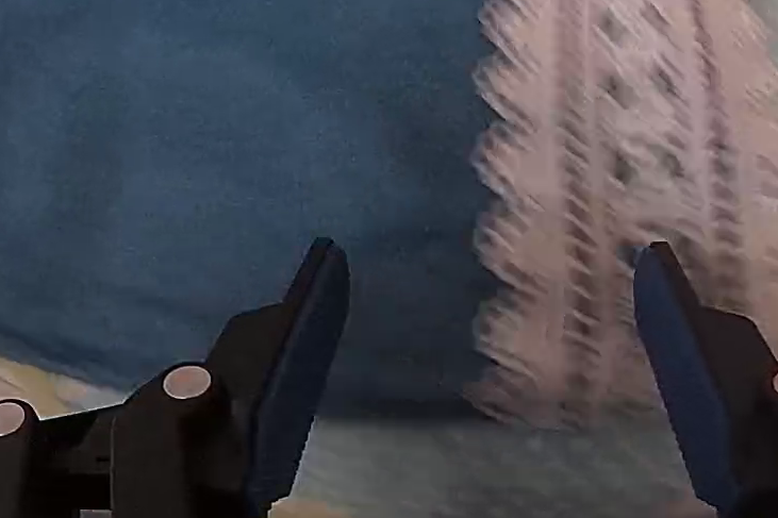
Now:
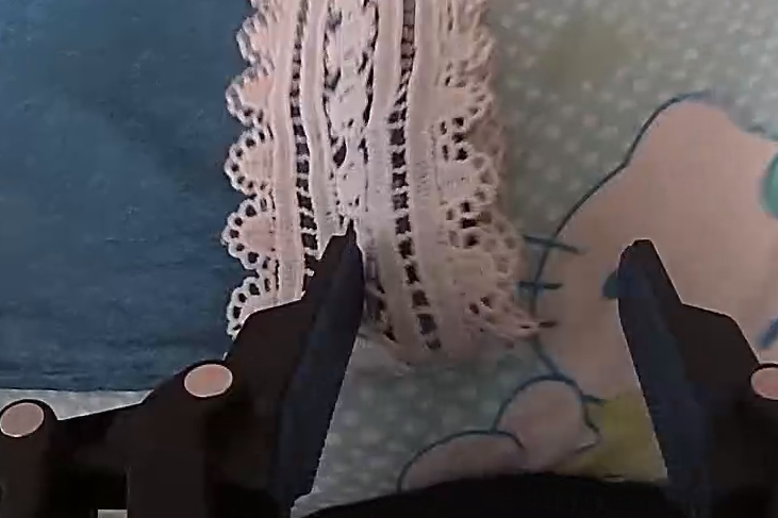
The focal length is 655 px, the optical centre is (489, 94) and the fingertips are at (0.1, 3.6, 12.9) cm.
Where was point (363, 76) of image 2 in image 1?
[658, 88]
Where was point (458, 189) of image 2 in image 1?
out of view
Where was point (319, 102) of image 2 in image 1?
[595, 107]
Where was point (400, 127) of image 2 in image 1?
[717, 154]
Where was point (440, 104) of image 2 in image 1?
[752, 135]
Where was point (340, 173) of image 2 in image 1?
[632, 192]
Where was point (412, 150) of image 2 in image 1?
[733, 181]
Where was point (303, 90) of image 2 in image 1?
[573, 90]
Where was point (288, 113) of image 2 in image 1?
[555, 113]
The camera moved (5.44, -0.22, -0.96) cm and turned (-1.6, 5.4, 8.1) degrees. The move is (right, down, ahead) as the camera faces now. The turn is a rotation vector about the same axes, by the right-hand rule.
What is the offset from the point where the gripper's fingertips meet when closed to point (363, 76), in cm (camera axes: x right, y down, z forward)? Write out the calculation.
In image 1: (658, 88)
Lens distortion: small
Corrected for the turn = (658, 88) rotated by (1.6, -5.4, -8.1) degrees = (590, 51)
Parallax in x = 590 - 363 = 227 px
Pixels from centre = 590 - 489 = 101 px
Depth = (focal length · move right - pixels from centre · move ahead) / parallax = (655 · 5.44 - 101 · (-0.96)) / 227 = (3563.2 - (-96.96)) / 227 = 3660.16 / 227 = 16.1 cm
Right of the camera = (x - centre x) · depth / focal length = (363 - 489) · 16.1 / 655 = -3.1 cm
Down from the camera = (y - centre y) · depth / focal length = (76 - 94) · 16.1 / 655 = -0.4 cm
From the fingertips = (right, down, depth) - fingertips = (-3.1, -0.4, 16.1) - (0.1, 3.6, 12.9) = (-3.2, -4.0, 3.2) cm
Would the fingertips close on that exact spot? no
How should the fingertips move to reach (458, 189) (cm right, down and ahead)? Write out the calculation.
In image 1: out of view, so can't triangulate
Depth ≈ 13.7 cm
Right of the camera = (x - centre x) · depth / focal length = (458 - 489) · 13.7 / 655 = -0.6 cm
Down from the camera = (y - centre y) · depth / focal length = (189 - 94) · 13.7 / 655 = 2.0 cm
From the fingertips = (right, down, depth) - fingertips = (-0.6, 2.0, 13.7) - (0.1, 3.6, 12.9) = (-0.7, -1.6, 0.8) cm
Would the fingertips close on that exact spot? maybe
